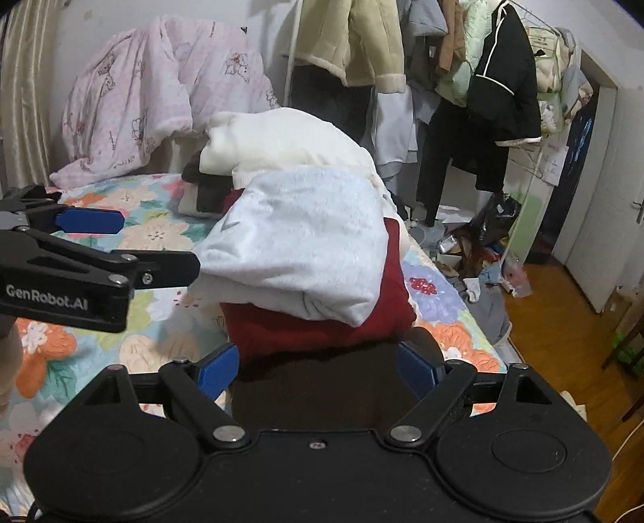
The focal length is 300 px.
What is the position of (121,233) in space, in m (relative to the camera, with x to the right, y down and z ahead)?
(-0.408, -0.098, 0.532)

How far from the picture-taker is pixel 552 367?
3.742 feet

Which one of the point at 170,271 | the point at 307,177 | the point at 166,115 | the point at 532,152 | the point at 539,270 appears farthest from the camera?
the point at 539,270

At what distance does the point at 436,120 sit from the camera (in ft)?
3.61

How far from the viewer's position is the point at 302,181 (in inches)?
12.09

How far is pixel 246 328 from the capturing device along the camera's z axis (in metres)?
0.26

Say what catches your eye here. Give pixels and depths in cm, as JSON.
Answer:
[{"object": "dark cloth", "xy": [322, 386], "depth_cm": 25.9}, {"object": "grey garment", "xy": [302, 241], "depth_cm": 25.3}, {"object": "rack", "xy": [290, 64], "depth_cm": 97.5}]

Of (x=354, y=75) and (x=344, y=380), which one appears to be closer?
(x=344, y=380)

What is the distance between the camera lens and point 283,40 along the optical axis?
3.582 feet

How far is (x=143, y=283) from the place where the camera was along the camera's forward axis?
4.84 inches

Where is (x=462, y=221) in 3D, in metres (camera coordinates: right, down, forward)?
(0.827, -0.330, 1.536)

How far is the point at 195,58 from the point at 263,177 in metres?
0.91

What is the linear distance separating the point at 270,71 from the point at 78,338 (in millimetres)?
1291

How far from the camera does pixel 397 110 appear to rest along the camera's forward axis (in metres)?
1.06

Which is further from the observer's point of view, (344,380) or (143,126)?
(143,126)

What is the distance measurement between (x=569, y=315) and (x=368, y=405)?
85.48 inches

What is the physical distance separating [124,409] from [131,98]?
109.8cm

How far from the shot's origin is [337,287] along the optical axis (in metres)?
0.23
